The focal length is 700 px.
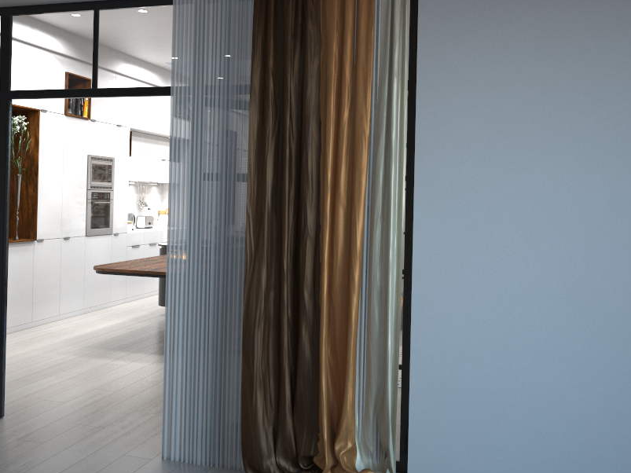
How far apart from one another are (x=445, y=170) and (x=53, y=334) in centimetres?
523

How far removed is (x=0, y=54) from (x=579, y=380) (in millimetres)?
3981

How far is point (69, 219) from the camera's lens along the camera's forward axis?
26.8 feet

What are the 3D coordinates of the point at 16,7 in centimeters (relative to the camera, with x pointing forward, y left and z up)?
(443, 196, 150)

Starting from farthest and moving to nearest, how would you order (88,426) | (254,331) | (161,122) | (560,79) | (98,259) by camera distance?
(161,122) > (98,259) > (88,426) > (254,331) > (560,79)

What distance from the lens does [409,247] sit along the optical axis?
151 inches

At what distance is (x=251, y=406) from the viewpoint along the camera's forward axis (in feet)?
11.9

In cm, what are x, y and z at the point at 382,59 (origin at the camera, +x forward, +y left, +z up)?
(355, -34, 91)

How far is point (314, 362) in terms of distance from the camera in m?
3.67

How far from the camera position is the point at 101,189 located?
8.76 m

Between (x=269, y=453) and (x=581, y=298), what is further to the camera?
(x=269, y=453)

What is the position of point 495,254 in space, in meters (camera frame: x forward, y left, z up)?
(3.51, -0.90, -0.09)

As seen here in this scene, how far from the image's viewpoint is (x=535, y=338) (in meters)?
3.48

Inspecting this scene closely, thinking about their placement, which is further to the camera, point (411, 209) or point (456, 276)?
point (411, 209)

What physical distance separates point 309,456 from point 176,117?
1.97 metres

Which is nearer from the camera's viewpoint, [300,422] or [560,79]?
[560,79]

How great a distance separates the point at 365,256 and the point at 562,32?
147 cm

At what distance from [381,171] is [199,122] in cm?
107

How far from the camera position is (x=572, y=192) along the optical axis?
340cm

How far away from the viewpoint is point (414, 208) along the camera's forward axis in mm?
3606

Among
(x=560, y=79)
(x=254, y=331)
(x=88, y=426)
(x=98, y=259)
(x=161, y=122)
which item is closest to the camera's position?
(x=560, y=79)

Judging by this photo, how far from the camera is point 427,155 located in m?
3.58

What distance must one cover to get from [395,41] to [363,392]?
1.81m
